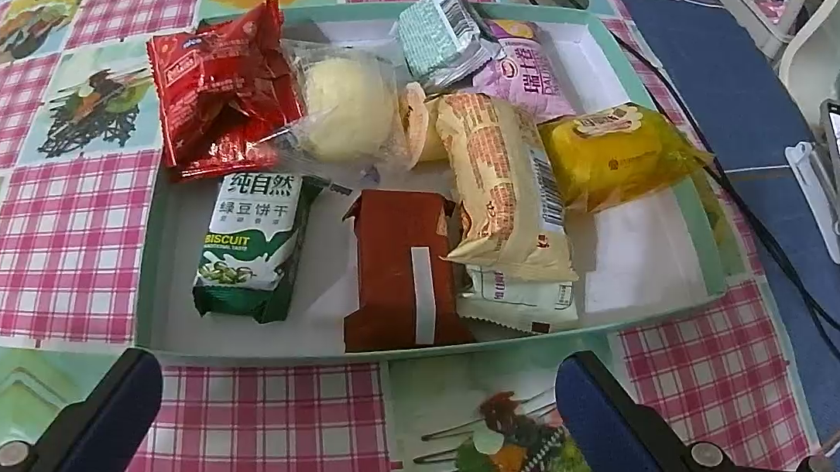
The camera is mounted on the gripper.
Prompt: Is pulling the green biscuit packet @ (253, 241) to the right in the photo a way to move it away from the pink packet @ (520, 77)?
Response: no

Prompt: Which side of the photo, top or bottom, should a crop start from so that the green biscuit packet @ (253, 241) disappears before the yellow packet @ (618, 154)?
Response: bottom

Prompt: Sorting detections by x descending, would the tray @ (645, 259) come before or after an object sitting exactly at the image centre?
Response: before

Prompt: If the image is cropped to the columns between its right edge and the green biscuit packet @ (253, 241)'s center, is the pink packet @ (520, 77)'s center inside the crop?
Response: yes

